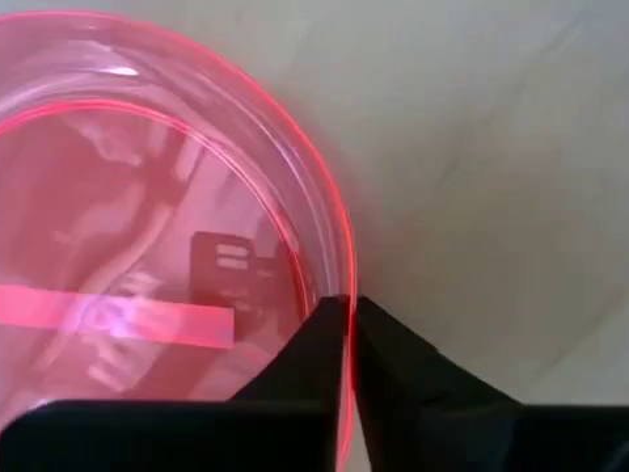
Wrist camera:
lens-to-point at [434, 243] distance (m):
0.108
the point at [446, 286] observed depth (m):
0.109
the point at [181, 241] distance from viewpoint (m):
0.121
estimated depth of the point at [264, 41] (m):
0.109
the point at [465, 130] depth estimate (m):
0.102
